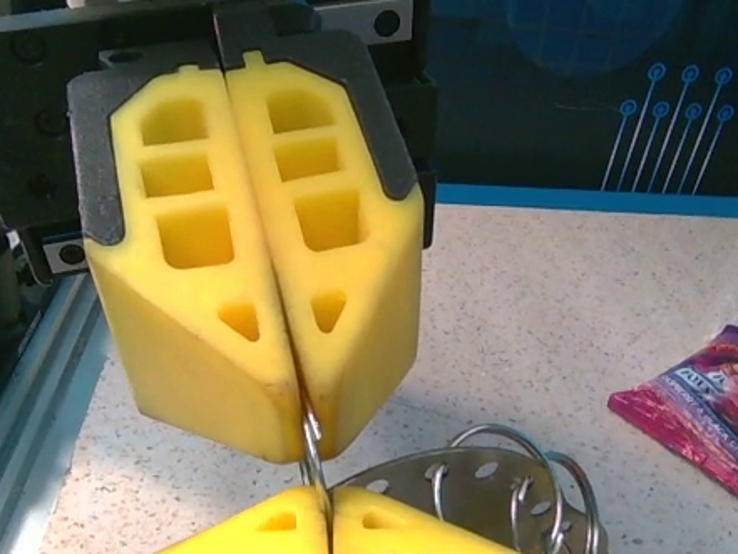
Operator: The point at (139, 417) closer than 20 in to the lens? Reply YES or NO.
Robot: YES
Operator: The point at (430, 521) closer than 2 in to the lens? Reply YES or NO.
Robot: NO
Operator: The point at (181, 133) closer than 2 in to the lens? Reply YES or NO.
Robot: NO
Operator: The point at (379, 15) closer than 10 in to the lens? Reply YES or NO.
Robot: YES
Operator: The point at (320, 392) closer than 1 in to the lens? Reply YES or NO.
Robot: NO
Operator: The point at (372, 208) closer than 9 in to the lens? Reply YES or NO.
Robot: YES
